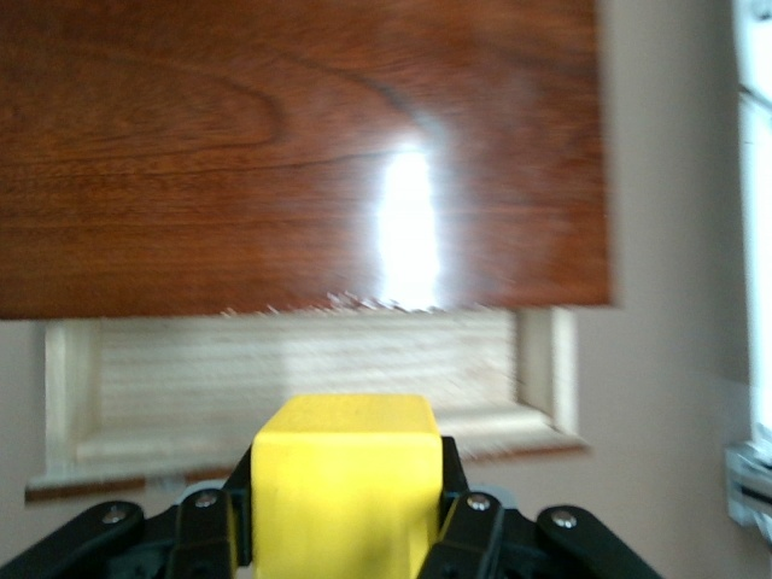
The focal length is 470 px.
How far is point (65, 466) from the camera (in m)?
0.253
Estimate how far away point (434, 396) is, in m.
0.348
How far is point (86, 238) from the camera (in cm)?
22.8
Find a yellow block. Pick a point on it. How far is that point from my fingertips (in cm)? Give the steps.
Where the fingertips would meet: pixel (358, 461), depth ≈ 16.4 cm
Yellow block: pixel (346, 465), depth ≈ 13.3 cm
Forward = object depth - fingertip depth = 13.3 - 16.4 = -3.1 cm
Right of the fingertips ≈ -0.1 cm
Down from the fingertips ≈ -1.0 cm
Straight-line distance = √(forward² + right² + down²) = √((-3.1)² + (-0.1)² + (-1.0)²) = 3.3 cm
